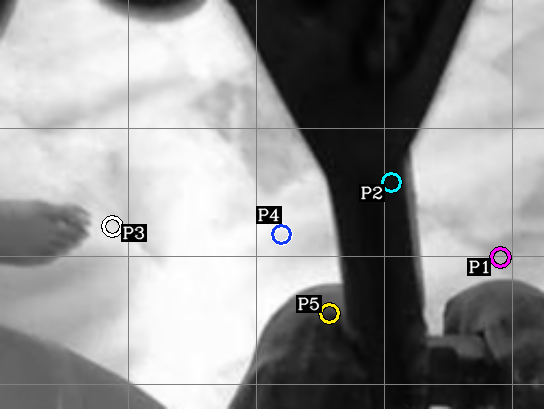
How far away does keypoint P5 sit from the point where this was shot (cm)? 8.7
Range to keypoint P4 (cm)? 110.6
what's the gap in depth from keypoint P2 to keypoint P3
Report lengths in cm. 110.1
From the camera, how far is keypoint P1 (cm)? 102.8
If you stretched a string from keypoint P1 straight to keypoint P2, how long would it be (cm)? 99.5
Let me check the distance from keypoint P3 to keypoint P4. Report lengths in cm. 23.5
